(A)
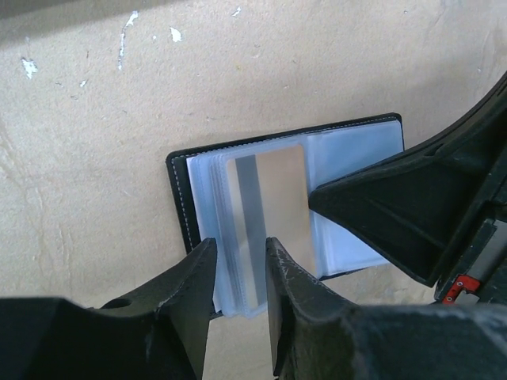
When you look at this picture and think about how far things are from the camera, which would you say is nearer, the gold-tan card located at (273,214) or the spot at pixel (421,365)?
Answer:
the spot at pixel (421,365)
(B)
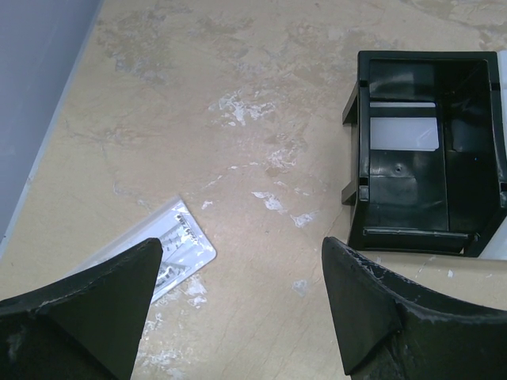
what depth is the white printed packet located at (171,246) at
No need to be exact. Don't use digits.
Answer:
thirty-three centimetres
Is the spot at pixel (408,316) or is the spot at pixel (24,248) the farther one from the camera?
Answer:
the spot at pixel (24,248)
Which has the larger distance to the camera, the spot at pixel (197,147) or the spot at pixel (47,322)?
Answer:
the spot at pixel (197,147)
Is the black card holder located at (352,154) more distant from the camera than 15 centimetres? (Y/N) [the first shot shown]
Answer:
Y
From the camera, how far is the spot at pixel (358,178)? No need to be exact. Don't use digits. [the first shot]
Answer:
sixteen centimetres
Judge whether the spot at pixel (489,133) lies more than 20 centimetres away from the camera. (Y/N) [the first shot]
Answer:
N
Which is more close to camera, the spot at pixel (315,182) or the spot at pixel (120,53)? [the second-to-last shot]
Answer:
the spot at pixel (120,53)
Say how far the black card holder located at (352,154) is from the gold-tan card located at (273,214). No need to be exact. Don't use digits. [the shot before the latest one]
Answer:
seven centimetres
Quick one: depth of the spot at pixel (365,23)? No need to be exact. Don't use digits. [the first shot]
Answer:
twenty centimetres
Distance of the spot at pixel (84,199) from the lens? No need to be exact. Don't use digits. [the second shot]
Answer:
thirty-six centimetres
